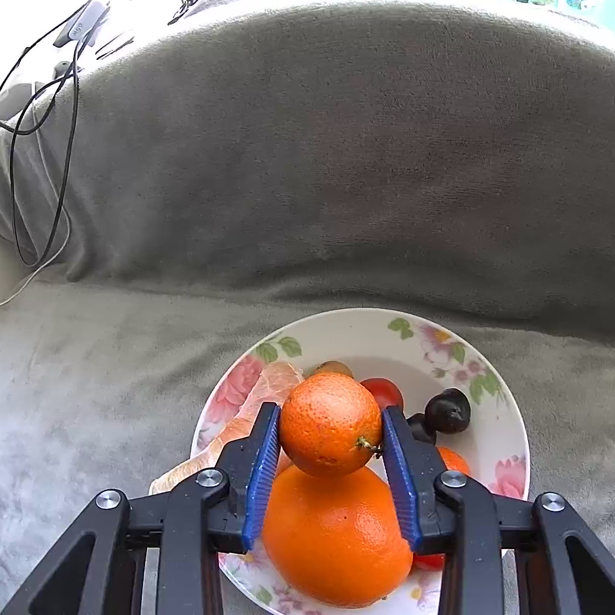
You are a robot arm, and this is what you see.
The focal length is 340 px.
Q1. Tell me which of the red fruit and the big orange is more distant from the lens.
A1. The red fruit.

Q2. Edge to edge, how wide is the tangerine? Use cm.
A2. 3.4cm.

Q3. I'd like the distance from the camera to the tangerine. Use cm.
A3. 10.3cm.

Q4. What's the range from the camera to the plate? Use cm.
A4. 19.9cm.

